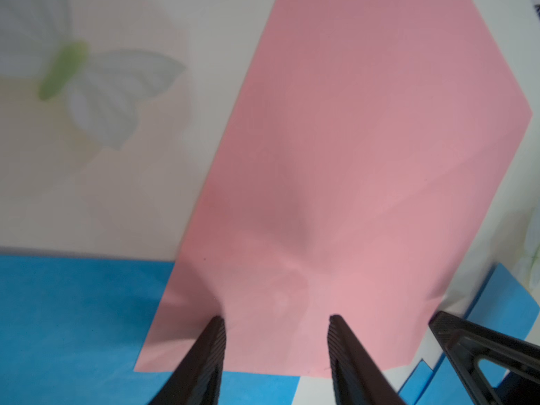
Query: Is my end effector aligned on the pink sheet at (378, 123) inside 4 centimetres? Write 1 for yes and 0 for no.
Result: 0
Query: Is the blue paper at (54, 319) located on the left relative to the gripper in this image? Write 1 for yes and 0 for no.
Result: 1
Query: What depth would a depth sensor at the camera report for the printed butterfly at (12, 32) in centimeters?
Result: The depth is 5 centimetres.
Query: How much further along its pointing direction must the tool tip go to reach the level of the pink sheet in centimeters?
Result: Roughly 5 centimetres.
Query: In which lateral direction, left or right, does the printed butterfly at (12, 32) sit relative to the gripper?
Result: Hmm, left.
